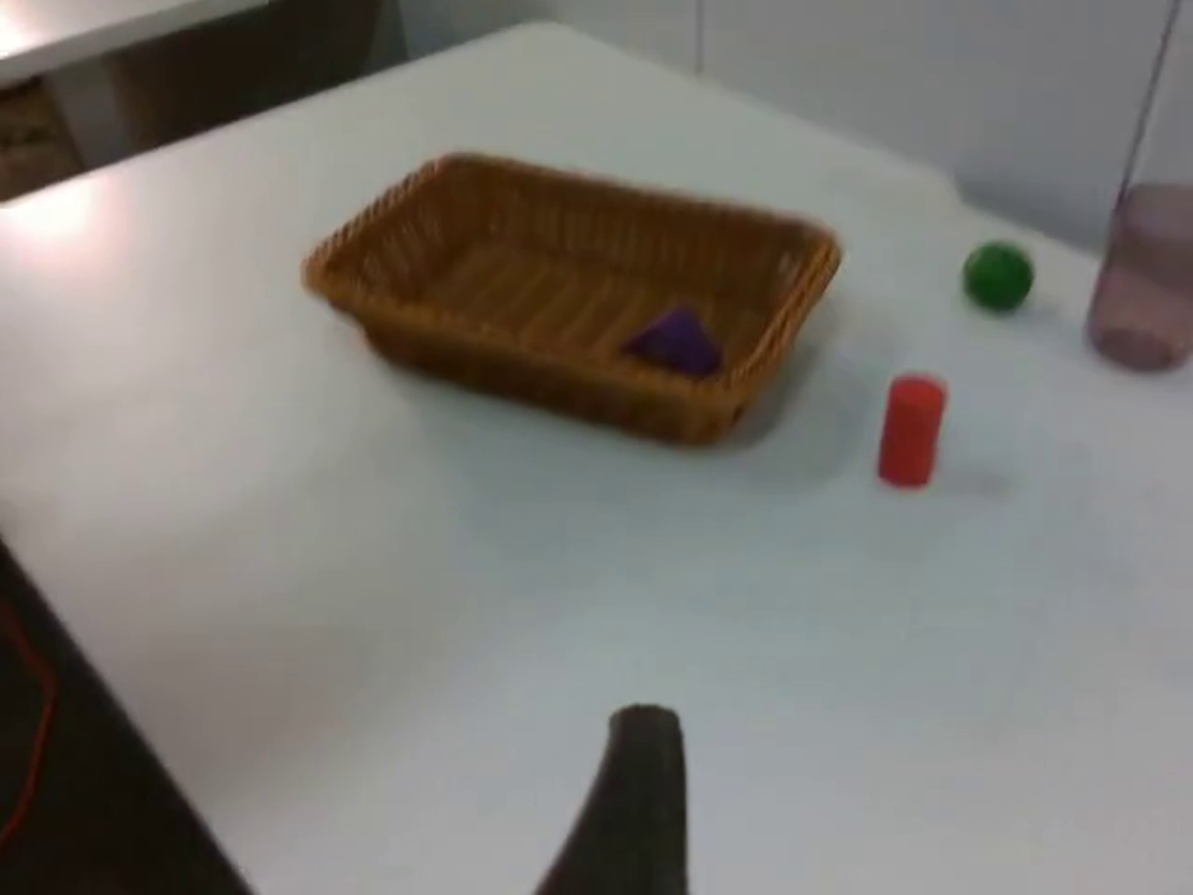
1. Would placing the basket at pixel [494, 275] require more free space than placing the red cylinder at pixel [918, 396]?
Yes.
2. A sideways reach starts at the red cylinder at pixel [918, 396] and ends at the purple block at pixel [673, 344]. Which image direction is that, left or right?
Left.
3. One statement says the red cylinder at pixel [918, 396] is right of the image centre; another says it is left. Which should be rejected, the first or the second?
The second.
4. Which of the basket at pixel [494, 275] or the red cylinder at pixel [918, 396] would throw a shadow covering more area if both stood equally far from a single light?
The basket.
